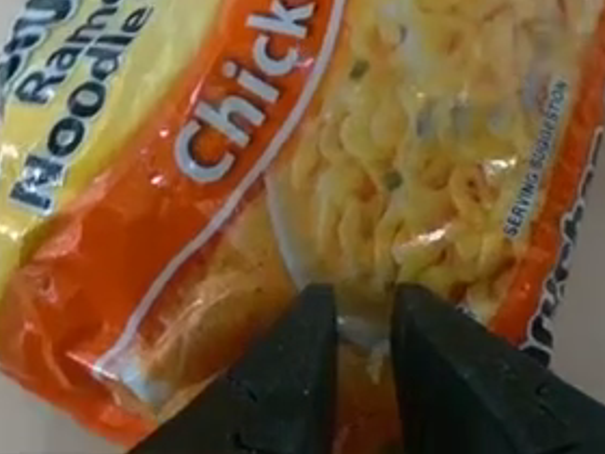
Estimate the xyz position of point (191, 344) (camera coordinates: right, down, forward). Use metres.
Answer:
(-0.016, 0.016, 0.099)

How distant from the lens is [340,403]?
0.326ft

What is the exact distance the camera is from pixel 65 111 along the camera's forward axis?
0.109m

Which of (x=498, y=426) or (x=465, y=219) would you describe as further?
(x=465, y=219)

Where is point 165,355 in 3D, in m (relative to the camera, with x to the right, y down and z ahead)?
(-0.019, 0.018, 0.099)

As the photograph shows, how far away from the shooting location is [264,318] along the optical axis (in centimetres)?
10.0

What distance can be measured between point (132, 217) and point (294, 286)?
0.083ft

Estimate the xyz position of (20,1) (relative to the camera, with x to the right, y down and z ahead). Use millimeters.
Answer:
(-69, -55, 169)

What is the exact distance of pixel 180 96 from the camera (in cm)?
10.4

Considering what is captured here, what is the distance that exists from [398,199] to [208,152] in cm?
2.8

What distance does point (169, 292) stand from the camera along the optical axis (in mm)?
101

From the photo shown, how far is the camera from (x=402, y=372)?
3.80 inches

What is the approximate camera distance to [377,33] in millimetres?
105

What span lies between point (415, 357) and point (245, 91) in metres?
0.045

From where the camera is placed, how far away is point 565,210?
103 millimetres

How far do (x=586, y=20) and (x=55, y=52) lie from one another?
85 millimetres

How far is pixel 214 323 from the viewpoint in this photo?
100 millimetres

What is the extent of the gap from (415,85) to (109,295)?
54 millimetres

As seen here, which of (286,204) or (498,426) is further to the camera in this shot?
(286,204)

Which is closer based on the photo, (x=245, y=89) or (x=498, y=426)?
(x=498, y=426)
